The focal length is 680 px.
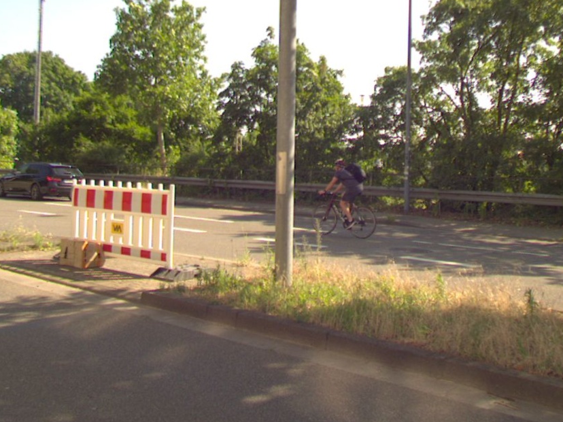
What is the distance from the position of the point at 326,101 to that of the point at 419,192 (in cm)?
676

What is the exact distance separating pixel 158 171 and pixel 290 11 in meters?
24.6

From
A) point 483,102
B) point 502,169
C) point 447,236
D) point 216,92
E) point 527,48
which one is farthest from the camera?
point 216,92

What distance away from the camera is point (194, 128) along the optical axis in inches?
1399

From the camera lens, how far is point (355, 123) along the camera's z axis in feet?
80.7

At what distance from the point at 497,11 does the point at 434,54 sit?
2.85m

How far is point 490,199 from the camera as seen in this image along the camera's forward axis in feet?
64.4

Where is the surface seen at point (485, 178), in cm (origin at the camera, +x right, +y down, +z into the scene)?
(638, -101, 2125)

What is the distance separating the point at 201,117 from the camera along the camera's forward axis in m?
35.2

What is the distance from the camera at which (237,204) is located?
24.0 metres

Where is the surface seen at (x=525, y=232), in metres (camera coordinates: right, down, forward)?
(6.00, 0.49, 16.84)

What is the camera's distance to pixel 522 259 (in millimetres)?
10927

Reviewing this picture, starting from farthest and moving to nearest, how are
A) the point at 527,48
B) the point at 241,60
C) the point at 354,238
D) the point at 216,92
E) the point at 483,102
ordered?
1. the point at 216,92
2. the point at 241,60
3. the point at 527,48
4. the point at 483,102
5. the point at 354,238

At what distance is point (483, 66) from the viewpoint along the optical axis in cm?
2489

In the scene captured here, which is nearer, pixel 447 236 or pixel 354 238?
pixel 354 238

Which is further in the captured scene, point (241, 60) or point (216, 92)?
point (216, 92)

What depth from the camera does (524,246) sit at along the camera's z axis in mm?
13345

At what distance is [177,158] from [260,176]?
5.31m

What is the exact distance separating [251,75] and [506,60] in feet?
31.8

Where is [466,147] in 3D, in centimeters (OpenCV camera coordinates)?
(579, -194, 2114)

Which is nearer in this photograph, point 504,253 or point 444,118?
point 504,253

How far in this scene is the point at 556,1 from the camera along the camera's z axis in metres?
20.7

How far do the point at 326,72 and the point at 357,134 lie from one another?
3309 millimetres
